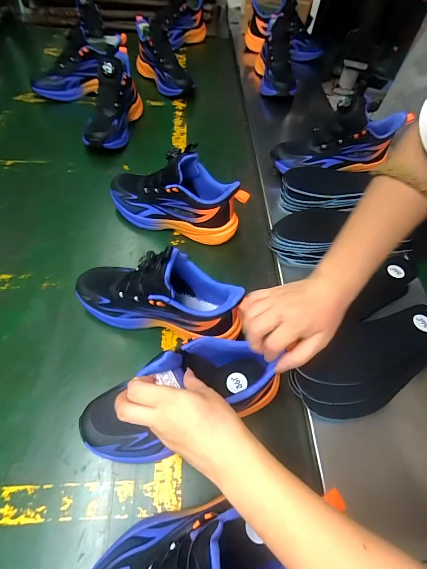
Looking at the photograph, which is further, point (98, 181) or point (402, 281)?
point (98, 181)

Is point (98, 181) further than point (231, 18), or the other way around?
point (231, 18)

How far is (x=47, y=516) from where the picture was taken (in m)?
0.318

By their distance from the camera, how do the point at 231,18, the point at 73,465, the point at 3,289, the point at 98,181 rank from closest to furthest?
the point at 73,465
the point at 3,289
the point at 98,181
the point at 231,18

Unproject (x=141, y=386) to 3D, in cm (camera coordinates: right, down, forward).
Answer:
(-6.4, 9.1, 25.7)

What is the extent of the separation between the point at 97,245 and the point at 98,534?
0.418 metres

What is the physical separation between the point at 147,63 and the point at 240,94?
0.298 meters

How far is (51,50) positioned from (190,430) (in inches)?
52.63

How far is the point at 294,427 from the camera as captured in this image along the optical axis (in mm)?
382

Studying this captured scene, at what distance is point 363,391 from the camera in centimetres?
36.9

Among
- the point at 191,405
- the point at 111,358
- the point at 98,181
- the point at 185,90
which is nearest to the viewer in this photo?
the point at 191,405

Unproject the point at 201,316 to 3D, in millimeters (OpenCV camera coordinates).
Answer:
(-16, 42, 371)

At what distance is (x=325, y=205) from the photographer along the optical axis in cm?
54.9

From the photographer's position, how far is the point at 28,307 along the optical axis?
46.5 centimetres

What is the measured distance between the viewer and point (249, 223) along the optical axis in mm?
594

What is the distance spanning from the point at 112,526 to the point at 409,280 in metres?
0.545

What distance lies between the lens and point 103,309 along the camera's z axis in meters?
0.425

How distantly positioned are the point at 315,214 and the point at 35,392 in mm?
501

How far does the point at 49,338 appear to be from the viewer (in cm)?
44.0

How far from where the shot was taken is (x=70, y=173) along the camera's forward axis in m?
0.659

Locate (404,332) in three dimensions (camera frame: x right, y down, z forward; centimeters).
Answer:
(26.4, 6.9, 41.5)

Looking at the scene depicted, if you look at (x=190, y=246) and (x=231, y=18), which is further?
(x=231, y=18)

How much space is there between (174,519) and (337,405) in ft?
0.732
